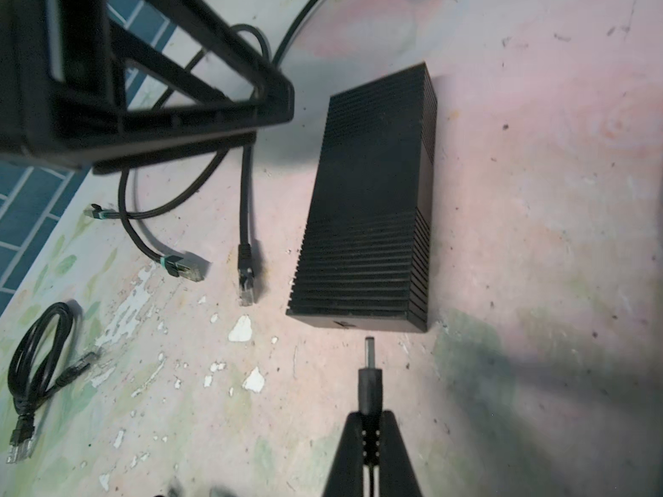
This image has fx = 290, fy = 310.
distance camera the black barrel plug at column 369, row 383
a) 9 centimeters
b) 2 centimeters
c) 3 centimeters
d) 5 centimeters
a)
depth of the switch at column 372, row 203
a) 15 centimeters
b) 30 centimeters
a)
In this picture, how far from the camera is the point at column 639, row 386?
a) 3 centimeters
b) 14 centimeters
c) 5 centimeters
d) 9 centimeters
d)
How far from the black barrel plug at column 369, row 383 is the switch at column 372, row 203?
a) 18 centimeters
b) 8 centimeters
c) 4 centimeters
b)
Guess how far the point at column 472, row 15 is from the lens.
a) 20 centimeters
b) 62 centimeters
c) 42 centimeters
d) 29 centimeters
a)
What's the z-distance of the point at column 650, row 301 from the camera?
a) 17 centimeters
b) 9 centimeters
b)
